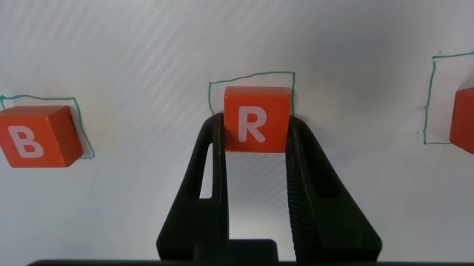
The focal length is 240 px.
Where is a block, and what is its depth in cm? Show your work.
Position in the image: (40, 143)
Opposite edges: (41, 106), (41, 167)
Span in pixels = 167 - 106 = 61 px
Real span ≈ 3.1 cm
Distance = focal length × real span / span in pixels = 240 × 3.1 / 61 = 12.2 cm
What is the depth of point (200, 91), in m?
0.119
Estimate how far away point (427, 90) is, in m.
0.116
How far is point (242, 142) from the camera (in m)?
0.115
